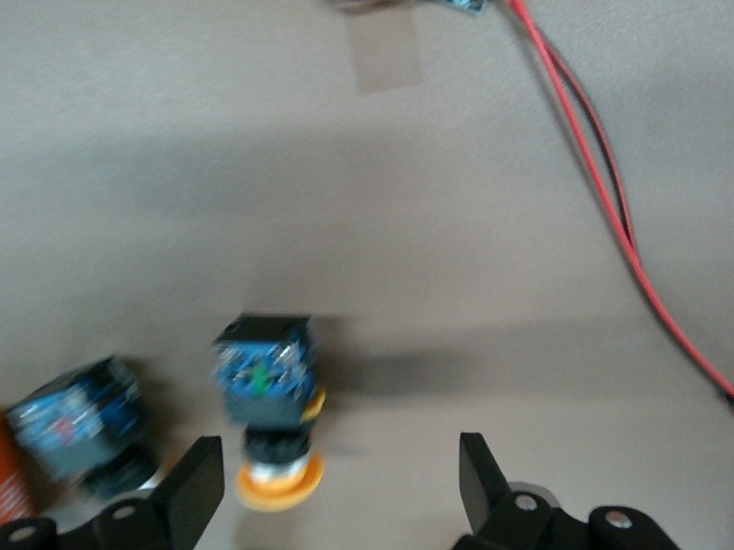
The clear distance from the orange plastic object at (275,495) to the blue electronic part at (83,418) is 2 inches.
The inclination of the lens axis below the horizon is 69 deg.
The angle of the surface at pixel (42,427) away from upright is 83 deg.
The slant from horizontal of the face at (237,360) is 5 deg.
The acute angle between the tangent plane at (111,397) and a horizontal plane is 78 deg.
